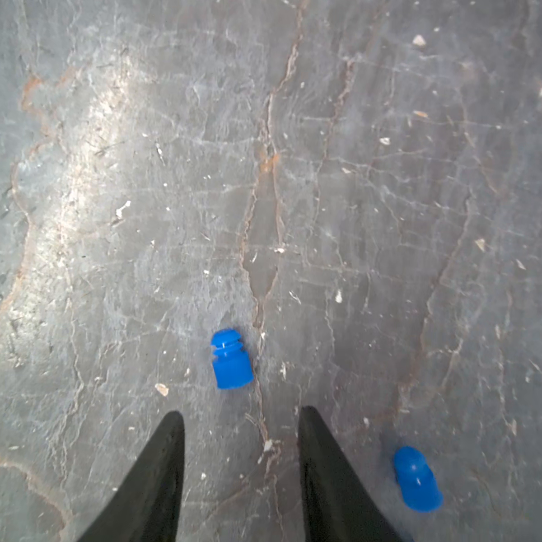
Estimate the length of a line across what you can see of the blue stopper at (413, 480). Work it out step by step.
Physical span ≈ 1.5 cm
Edge pixels: (400, 486), (432, 472)
Span in pixels = sqrt((432 - 400)^2 + (486 - 472)^2) = 35 px
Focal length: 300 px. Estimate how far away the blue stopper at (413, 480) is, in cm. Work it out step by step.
Depth = focal length * physical span / span in pixels = 300 * 1.5 / 35 = 12.9 cm
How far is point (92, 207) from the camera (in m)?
0.128
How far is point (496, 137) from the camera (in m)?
0.148
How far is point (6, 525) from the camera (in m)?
0.129
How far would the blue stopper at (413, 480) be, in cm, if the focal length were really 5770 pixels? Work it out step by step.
Depth = focal length * physical span / span in pixels = 5770 * 1.5 / 35 = 247.3 cm
